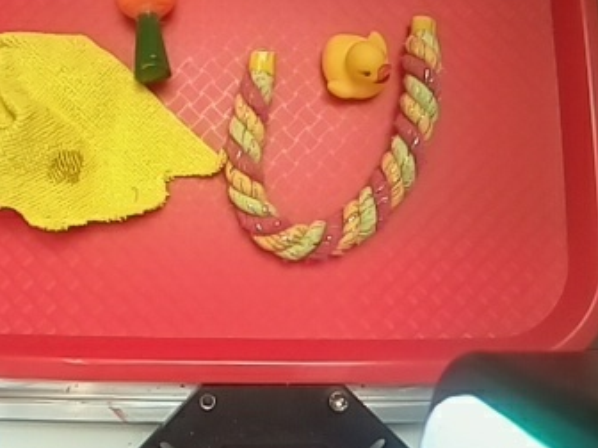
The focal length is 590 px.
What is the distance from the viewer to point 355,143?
31.5 cm

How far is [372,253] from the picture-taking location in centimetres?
31.3

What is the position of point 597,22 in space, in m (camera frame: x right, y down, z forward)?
(0.159, -0.107, 0.329)

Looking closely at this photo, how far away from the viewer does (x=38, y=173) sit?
27.1cm

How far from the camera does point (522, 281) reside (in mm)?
324

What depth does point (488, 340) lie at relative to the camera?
0.317 m

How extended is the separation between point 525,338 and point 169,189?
0.645ft

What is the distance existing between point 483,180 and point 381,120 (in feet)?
0.201

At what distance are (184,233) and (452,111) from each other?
0.510ft

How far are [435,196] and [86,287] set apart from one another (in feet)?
0.611

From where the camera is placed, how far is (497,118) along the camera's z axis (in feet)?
1.075

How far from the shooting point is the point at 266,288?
303 millimetres

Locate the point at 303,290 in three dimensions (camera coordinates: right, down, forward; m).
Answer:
(0.003, 0.034, 0.306)

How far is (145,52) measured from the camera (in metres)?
0.287

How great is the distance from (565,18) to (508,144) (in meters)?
0.078

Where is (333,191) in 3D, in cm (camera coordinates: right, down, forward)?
(1.8, -1.7, 31.2)

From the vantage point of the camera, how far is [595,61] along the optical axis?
1.073ft

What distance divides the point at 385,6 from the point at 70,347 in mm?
244
